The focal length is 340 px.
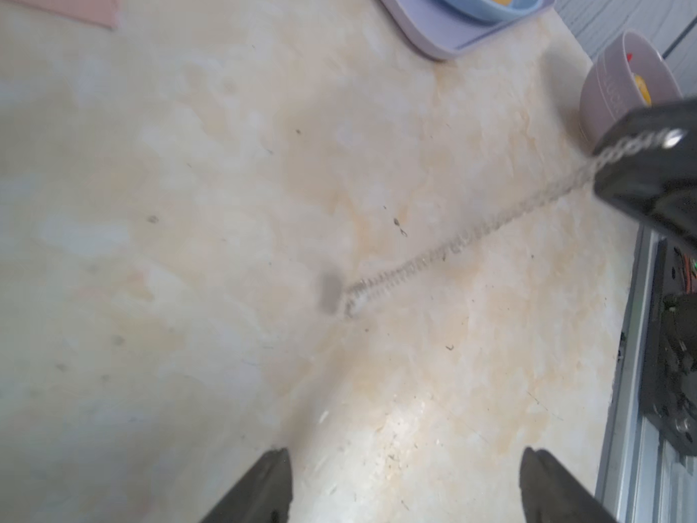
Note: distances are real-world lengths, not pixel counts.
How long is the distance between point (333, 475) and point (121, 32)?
0.19 metres

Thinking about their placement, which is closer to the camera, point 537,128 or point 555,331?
point 555,331

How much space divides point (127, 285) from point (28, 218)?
34 millimetres

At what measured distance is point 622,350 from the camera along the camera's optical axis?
25.0 centimetres

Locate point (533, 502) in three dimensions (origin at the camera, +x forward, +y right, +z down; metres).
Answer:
(0.078, 0.046, 0.056)

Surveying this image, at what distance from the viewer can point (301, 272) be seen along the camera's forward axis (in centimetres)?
15.9

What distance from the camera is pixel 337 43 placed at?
0.21 meters

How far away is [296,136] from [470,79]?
0.17m

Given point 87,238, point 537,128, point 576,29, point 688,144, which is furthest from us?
point 576,29

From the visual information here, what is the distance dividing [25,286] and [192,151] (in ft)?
0.23

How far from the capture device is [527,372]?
7.88 inches

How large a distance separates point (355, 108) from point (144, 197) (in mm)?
117

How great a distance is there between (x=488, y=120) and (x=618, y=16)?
32.8 cm

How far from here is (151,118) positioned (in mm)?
153

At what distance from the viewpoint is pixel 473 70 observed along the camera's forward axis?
0.27 m

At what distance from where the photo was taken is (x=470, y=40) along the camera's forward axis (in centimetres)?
26.7

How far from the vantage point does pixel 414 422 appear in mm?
160

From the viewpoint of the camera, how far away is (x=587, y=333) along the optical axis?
237mm

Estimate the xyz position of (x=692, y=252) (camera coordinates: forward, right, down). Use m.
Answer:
(0.077, 0.091, -0.002)

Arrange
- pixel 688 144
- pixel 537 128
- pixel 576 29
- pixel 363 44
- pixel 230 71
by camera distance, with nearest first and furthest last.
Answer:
1. pixel 688 144
2. pixel 230 71
3. pixel 363 44
4. pixel 537 128
5. pixel 576 29

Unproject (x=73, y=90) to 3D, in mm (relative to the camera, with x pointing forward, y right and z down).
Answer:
(145, -101, -60)

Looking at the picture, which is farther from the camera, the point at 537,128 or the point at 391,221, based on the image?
the point at 537,128
